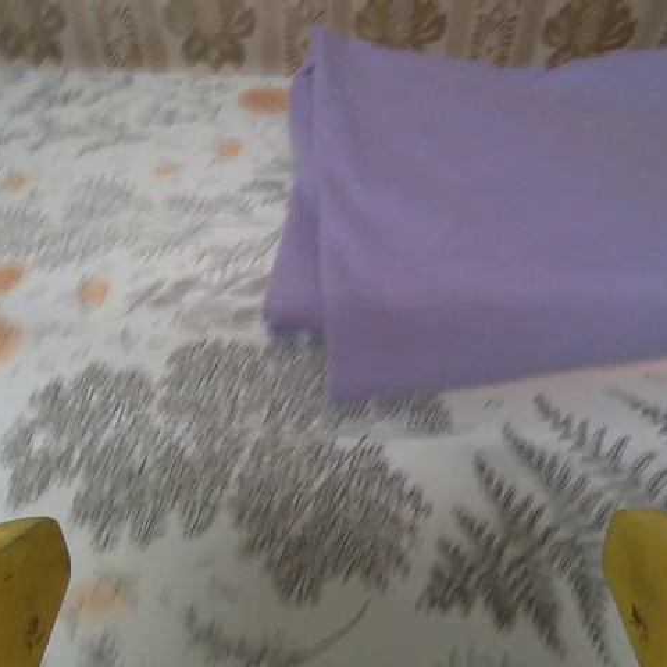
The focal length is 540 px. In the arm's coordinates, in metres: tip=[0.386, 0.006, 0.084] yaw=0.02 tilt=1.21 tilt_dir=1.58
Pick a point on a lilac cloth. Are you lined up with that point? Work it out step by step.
Lilac cloth: pixel (498, 225)
Going straight down, the gripper lands at: (330, 652)
Error right in the picture ≈ 0.068 m
Error up in the picture ≈ 0.139 m
Picture right, in the arm's axes = (cos(yaw), sin(yaw)) = (cos(0.02), sin(0.02)) = (1.000, 0.020)
Picture up, in the arm's axes = (-sin(yaw), cos(yaw)) = (-0.020, 1.000)
Move = error right * picture right + error up * picture up = 0.068 * (1.000, 0.020) + 0.139 * (-0.020, 1.000) = (0.065, 0.140) m
Goal = tip + move = (0.386, 0.006) + (0.065, 0.140) = (0.451, 0.146) m
Length of the move = sqrt(0.065^2 + 0.140^2) = 0.154 m
Lined up (within 0.02 m)? 0.154 >= 0.02, so no
